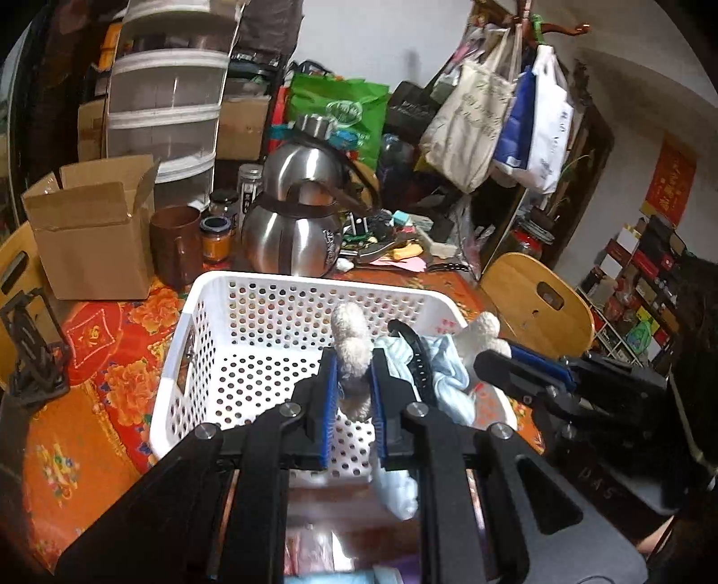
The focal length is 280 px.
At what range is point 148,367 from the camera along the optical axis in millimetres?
273

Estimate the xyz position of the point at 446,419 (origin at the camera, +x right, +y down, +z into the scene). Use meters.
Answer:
(0.030, 0.042, 0.075)

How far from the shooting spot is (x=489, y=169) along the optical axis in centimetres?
71.1

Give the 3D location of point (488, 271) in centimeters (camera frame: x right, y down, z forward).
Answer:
(40.9, -3.7, 75.6)

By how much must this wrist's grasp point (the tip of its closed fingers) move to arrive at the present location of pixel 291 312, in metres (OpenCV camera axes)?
(-0.071, 0.000, 0.187)

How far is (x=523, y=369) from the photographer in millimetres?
114

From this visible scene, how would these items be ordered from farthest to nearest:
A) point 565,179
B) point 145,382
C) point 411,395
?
point 565,179 → point 145,382 → point 411,395

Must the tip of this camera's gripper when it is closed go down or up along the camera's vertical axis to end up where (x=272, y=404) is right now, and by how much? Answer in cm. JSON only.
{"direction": "down", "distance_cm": 10.3}

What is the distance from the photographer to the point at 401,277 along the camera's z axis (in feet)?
1.925

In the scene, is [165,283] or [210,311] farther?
[165,283]

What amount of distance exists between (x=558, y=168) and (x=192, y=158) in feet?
3.477

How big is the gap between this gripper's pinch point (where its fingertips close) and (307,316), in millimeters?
202

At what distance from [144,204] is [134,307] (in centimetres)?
16.0

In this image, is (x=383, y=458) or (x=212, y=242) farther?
(x=212, y=242)

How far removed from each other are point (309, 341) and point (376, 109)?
3.024ft

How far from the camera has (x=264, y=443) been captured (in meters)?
0.065

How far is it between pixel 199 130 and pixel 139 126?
119 mm

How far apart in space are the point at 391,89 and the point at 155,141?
1.191 meters

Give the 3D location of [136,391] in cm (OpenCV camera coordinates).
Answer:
(-26.4, 13.2, 24.1)

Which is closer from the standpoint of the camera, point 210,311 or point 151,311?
point 210,311

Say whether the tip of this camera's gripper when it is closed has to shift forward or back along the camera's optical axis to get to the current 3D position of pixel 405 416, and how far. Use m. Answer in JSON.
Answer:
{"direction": "back", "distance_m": 0.053}

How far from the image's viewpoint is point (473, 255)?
88.1 cm

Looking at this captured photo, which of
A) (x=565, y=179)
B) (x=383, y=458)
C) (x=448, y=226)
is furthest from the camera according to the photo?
(x=565, y=179)

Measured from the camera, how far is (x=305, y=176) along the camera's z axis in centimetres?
34.3

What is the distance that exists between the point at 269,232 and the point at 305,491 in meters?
0.333

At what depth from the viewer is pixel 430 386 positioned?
12.5 centimetres

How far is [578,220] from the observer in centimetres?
226.2
